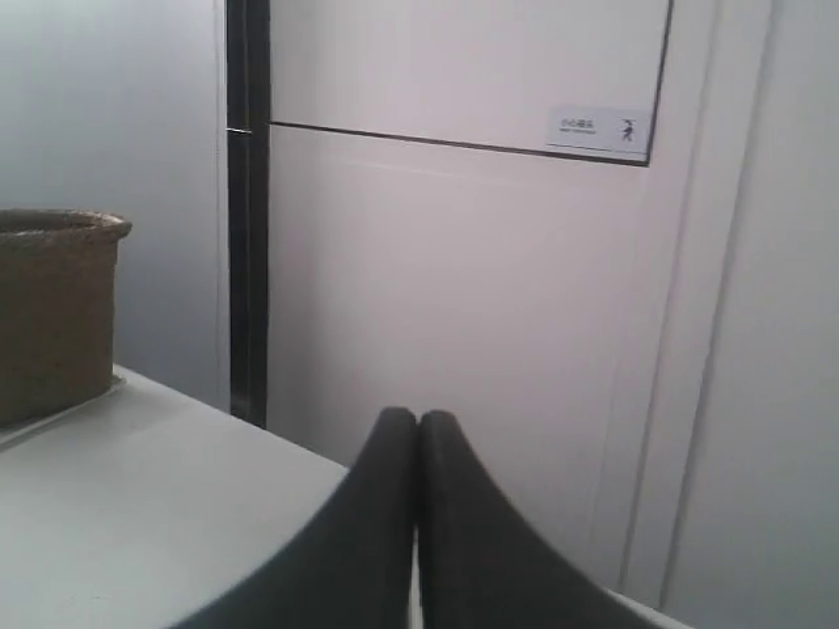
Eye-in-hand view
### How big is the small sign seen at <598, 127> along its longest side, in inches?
around 6.0 inches

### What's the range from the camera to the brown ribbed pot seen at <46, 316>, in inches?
around 31.5 inches

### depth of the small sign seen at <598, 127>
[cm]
around 97.6 centimeters

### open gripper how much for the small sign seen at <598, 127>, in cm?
around 7.2 centimeters

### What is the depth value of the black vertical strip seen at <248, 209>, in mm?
around 1353 millimeters

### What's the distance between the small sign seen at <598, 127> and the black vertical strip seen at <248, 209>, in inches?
around 28.9 inches

